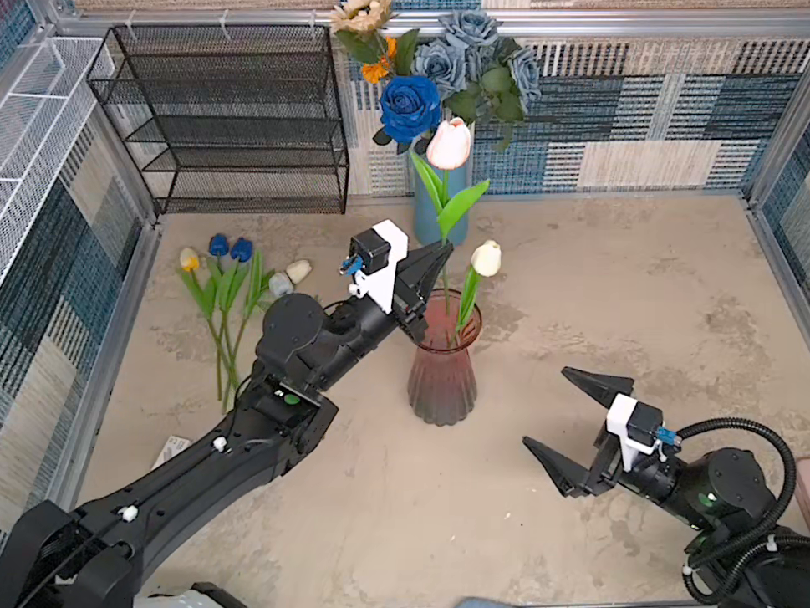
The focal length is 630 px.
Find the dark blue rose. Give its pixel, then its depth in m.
(411, 105), 0.717 m
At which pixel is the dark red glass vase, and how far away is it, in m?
(441, 389), 0.999 m
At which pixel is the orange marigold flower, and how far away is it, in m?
(377, 73), 0.960 m
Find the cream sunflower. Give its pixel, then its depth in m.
(358, 20), 0.868 m
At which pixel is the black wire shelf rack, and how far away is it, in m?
(215, 119), 1.128 m
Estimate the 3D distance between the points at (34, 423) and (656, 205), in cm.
110.8
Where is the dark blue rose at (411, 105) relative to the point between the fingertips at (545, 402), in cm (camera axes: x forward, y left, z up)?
-1.0, 15.3, 33.8
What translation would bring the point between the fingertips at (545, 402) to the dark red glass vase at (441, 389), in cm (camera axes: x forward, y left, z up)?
27.1, 11.4, -3.9
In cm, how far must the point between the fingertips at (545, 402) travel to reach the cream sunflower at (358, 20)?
56.1
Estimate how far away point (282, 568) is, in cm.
81.4
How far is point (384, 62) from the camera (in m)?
0.947
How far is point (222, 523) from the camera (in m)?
0.851
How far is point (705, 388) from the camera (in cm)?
98.7
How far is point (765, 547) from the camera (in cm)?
61.3
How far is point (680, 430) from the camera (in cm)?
62.2
